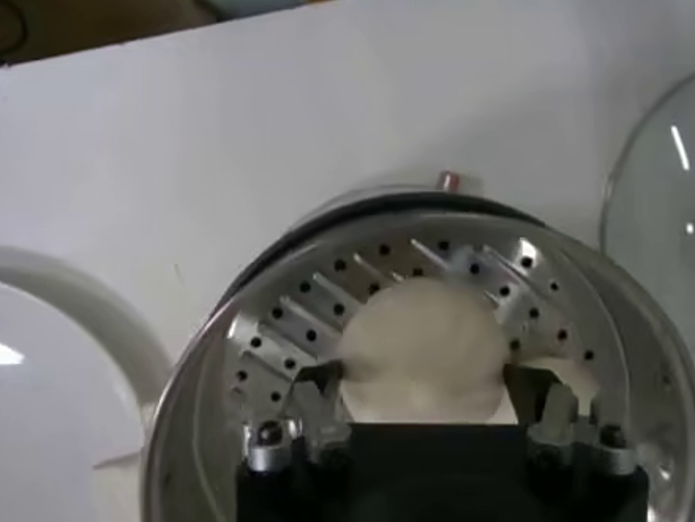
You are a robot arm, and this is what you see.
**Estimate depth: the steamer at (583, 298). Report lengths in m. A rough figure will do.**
The camera is 0.32 m from the steamer at (583, 298).

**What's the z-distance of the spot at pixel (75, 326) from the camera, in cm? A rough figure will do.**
About 44 cm from the camera.

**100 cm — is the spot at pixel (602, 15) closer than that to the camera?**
Yes

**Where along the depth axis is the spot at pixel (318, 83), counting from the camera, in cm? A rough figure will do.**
It's roughly 44 cm from the lens.

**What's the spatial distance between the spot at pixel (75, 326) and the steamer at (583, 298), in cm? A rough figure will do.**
Around 39 cm, point to point.

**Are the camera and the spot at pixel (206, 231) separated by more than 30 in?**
No

